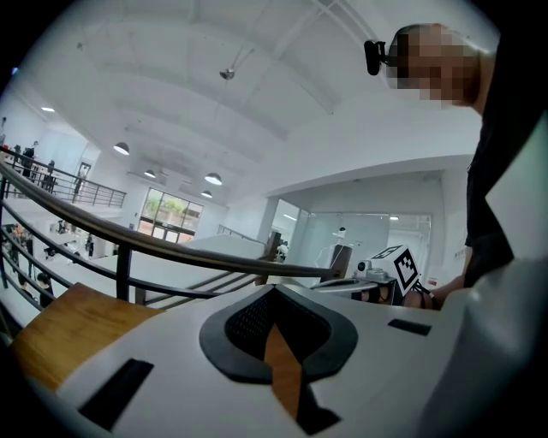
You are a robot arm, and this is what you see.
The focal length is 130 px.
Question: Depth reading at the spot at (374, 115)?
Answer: 1.18 meters

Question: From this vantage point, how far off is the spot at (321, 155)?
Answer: 1.87 meters

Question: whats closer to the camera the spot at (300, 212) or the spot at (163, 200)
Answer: The spot at (300, 212)

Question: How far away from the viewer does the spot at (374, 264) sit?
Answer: 0.19 meters

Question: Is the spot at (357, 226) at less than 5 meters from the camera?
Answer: Yes

